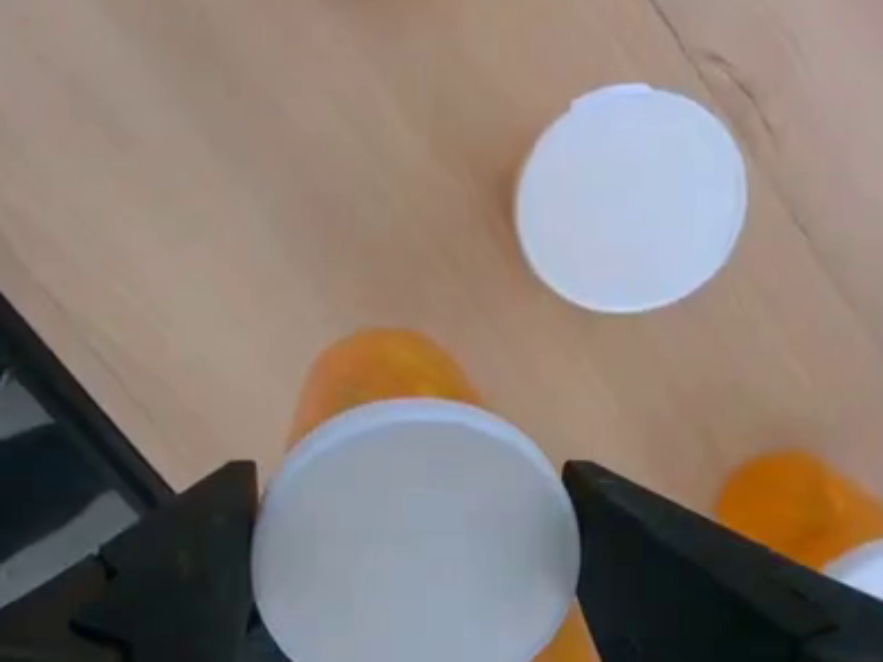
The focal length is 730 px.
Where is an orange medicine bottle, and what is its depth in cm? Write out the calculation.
Position in the image: (414, 544)
Endpoints: (275, 476), (577, 580)
Apparent span = sqrt((577 - 275)^2 + (580 - 476)^2) = 319 px
True span: about 4.1 cm
Distance = focal length * true span / apparent span = 730 * 4.1 / 319 = 9.4 cm
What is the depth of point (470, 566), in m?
0.09
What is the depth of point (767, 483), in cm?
21.7
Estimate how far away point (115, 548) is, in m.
0.07
